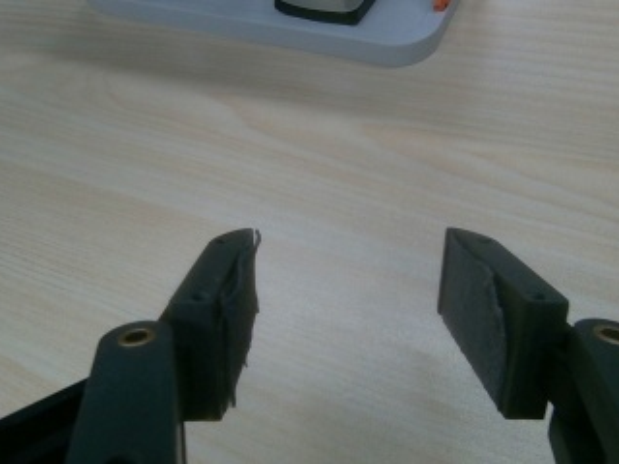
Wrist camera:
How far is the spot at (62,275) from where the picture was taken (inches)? 7.0 in.
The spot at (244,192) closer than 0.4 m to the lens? Yes.
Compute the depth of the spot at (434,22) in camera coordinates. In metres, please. 0.197 m.
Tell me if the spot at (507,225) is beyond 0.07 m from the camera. Yes.
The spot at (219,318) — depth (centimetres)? 7.2 cm.
